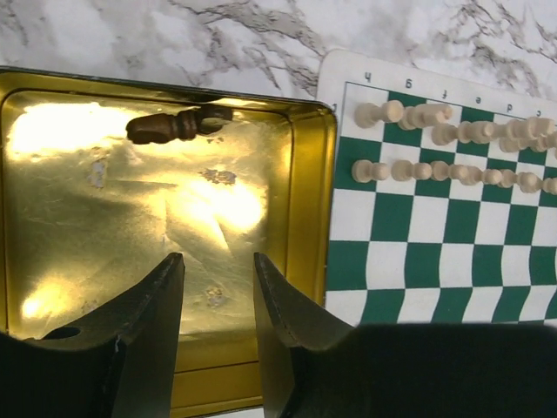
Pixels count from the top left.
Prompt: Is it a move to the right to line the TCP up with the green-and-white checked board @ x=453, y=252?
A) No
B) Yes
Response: B

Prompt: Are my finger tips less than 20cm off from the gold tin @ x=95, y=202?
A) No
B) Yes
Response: B

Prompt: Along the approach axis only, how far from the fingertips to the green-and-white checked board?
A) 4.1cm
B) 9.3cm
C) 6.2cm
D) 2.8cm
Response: B

